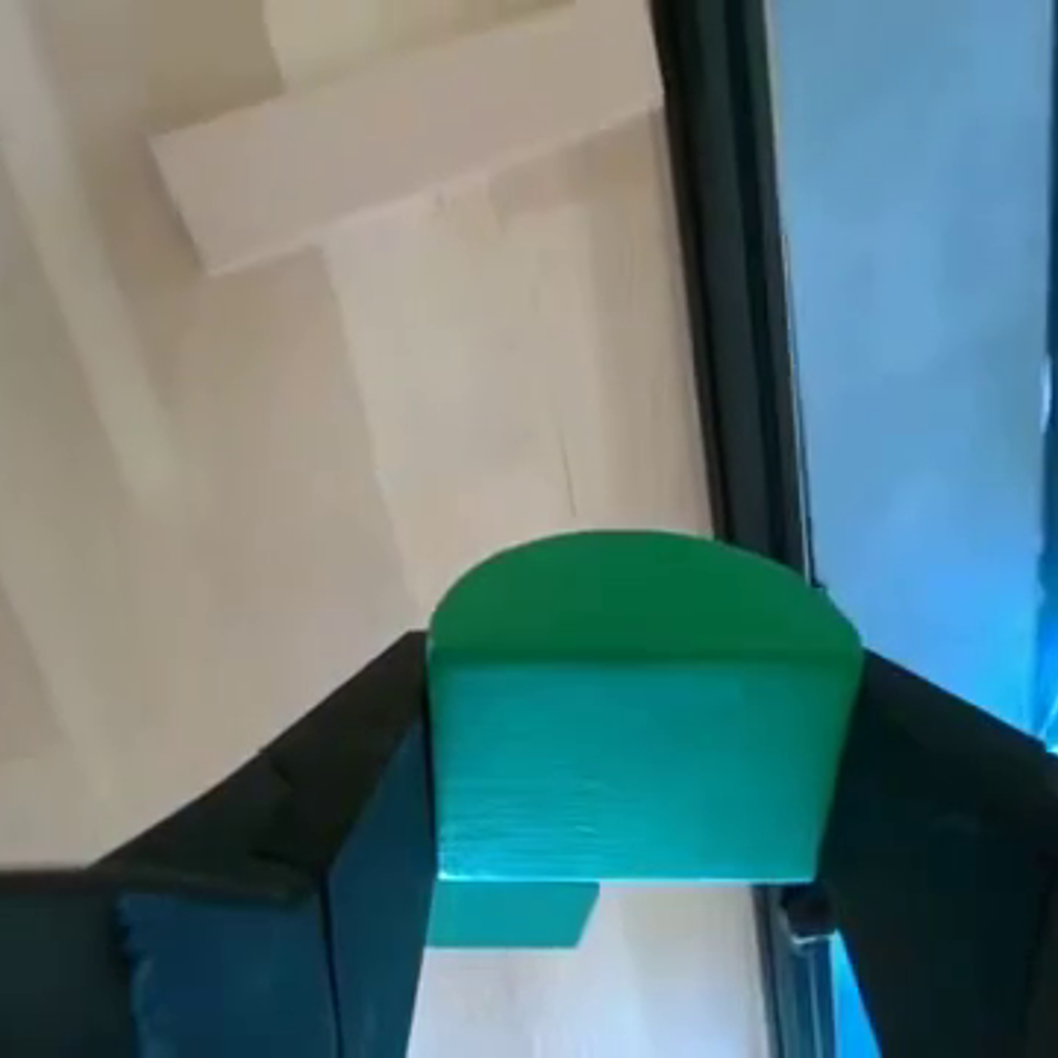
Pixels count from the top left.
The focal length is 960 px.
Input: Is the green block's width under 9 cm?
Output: Yes
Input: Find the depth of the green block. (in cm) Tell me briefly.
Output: Close to 8.7 cm.
